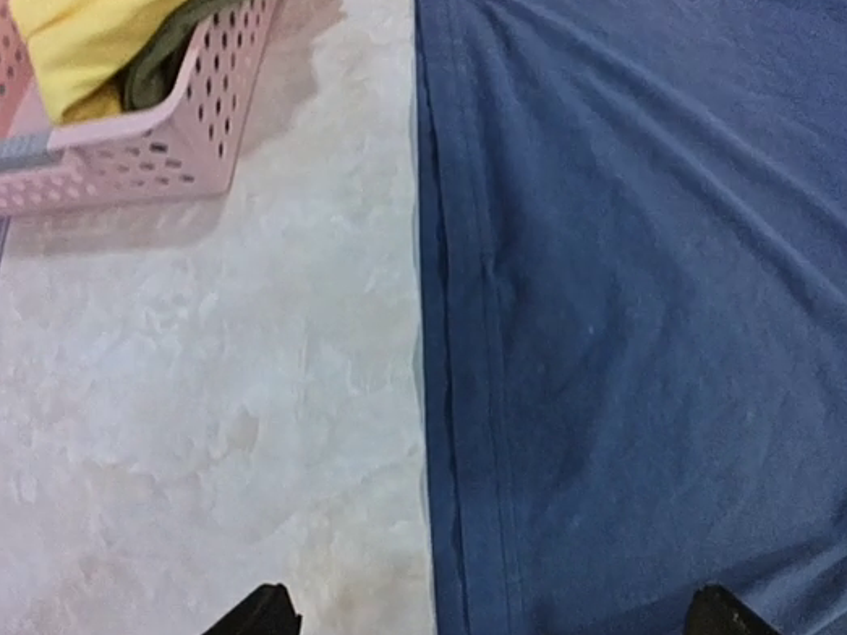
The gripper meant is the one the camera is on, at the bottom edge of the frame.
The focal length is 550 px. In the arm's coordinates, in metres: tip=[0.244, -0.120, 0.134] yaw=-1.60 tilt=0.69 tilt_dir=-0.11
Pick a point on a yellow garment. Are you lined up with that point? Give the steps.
Yellow garment: at (88, 12)
Spot straight below the gripper: (468, 542)
Error right in the image ~ -0.164 m
Error up in the image ~ 0.195 m
Image right, in the arm's axes = (cos(yaw), sin(yaw)) = (cos(-1.60), sin(-1.60)) = (-0.029, -1.000)
Image up, in the arm's axes = (-sin(yaw), cos(yaw)) = (1.000, -0.029)
Move = error right * image right + error up * image up = -0.164 * (-0.029, -1.000) + 0.195 * (1.000, -0.029) = (0.200, 0.158) m
Goal = tip + move = (0.244, -0.120) + (0.200, 0.158) = (0.444, 0.038) m
Distance to move = sqrt(0.200**2 + 0.158**2) = 0.255 m
Lined up (within 0.02 m)? 0.255 >= 0.02, so no
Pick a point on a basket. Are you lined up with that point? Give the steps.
Basket: at (174, 149)
Spot straight below the gripper: (468, 542)
Error right in the image ~ -0.133 m
Error up in the image ~ 0.157 m
Image right, in the arm's axes = (cos(yaw), sin(yaw)) = (cos(-1.60), sin(-1.60)) = (-0.029, -1.000)
Image up, in the arm's axes = (-sin(yaw), cos(yaw)) = (1.000, -0.029)
Move = error right * image right + error up * image up = -0.133 * (-0.029, -1.000) + 0.157 * (1.000, -0.029) = (0.161, 0.128) m
Goal = tip + move = (0.244, -0.120) + (0.161, 0.128) = (0.405, 0.008) m
Distance to move = sqrt(0.161**2 + 0.128**2) = 0.206 m
Lined up (within 0.02 m)? 0.206 >= 0.02, so no
